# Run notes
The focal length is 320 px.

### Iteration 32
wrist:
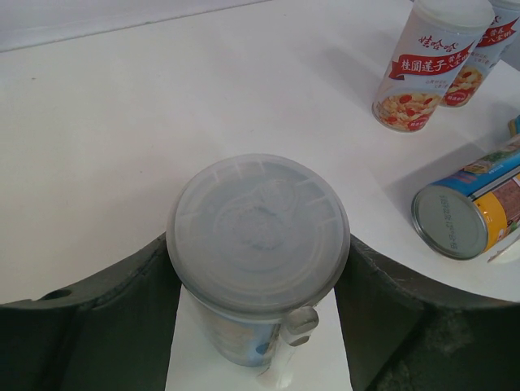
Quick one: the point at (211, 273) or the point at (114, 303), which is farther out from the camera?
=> The point at (211, 273)

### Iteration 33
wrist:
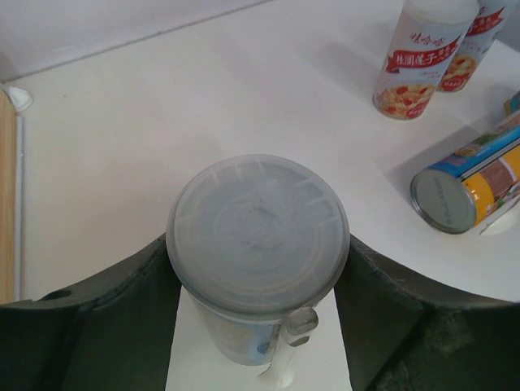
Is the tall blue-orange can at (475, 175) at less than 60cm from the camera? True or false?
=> True
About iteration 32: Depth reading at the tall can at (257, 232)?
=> Around 10.9cm
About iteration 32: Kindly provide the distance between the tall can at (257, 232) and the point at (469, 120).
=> Around 37.5cm
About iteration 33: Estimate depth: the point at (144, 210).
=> Around 31.4cm
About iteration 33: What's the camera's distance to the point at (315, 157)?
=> Around 35.0cm
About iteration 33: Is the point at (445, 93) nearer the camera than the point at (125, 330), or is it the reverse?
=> The point at (125, 330)
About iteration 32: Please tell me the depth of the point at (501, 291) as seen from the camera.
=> Around 25.3cm
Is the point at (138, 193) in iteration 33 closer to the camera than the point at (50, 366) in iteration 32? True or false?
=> False
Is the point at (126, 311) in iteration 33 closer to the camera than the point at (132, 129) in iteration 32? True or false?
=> True
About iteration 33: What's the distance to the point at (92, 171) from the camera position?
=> Around 34.1cm
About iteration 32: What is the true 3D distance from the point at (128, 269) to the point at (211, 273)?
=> Around 2.5cm
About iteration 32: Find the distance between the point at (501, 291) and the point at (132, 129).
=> Around 36.8cm
